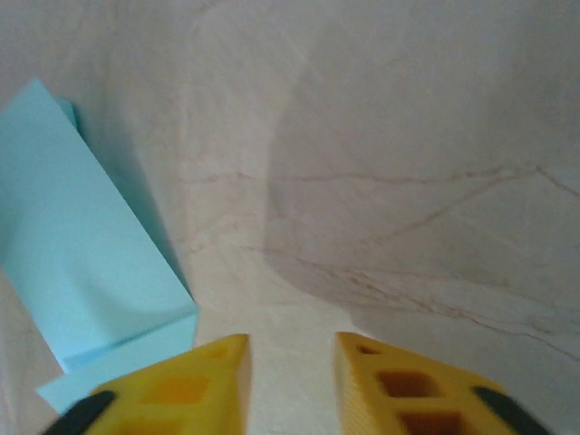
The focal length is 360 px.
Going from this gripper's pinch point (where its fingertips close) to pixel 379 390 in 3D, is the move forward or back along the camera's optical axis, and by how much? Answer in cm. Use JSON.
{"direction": "back", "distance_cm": 2.9}

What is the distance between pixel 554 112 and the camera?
0.069 metres

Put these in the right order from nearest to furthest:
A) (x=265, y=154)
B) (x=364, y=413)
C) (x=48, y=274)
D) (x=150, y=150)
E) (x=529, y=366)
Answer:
(x=364, y=413), (x=529, y=366), (x=265, y=154), (x=150, y=150), (x=48, y=274)

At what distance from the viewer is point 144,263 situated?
0.460 ft

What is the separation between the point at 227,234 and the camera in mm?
120

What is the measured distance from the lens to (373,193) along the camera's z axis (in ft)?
0.300

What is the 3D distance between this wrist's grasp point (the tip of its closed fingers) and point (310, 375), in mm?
28

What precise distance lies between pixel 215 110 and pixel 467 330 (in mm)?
94

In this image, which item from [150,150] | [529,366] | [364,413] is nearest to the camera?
[364,413]

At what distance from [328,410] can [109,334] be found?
101mm

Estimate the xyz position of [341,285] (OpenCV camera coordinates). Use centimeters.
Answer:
(1.6, 1.9, 10.2)

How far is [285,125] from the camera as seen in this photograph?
3.95 inches

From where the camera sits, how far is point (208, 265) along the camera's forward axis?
128mm

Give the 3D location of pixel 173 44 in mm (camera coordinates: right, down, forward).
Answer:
(-37, -57, 115)

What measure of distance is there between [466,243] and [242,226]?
0.216 ft

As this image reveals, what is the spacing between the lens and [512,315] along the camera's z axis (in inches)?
3.18

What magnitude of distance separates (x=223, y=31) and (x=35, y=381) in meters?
0.264

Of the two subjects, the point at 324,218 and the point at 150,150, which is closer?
the point at 324,218

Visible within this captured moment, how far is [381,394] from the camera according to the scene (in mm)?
62

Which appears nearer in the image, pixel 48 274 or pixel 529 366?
pixel 529 366

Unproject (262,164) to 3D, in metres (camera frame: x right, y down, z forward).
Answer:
(-0.007, -0.016, 0.107)

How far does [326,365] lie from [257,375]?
3.0 cm

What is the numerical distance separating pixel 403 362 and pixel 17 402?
12.61 inches

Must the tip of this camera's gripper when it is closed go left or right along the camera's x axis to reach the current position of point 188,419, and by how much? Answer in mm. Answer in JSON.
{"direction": "left", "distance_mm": 17}

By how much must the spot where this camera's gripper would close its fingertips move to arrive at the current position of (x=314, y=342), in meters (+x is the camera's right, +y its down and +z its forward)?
(0.007, 0.004, 0.019)

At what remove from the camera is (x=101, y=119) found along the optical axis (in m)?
0.143

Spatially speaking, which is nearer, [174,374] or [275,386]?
[174,374]
